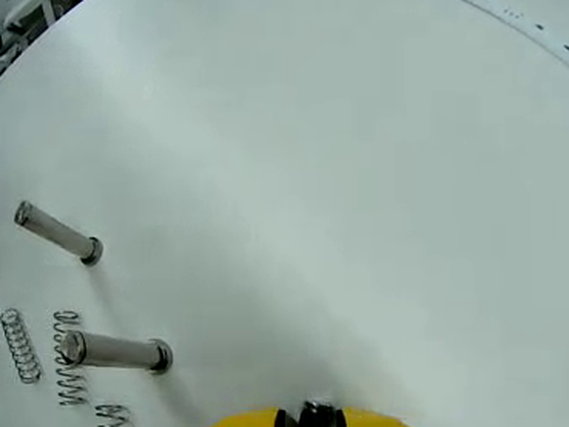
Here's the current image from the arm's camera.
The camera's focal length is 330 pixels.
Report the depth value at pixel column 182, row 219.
6.6 inches
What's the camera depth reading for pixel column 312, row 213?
6.1 inches
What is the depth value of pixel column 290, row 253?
5.8 inches
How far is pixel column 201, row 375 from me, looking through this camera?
5.1 inches
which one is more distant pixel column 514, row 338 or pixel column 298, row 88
pixel column 298, row 88
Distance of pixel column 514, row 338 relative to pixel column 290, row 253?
4.4 inches
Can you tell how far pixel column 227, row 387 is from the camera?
5.0 inches
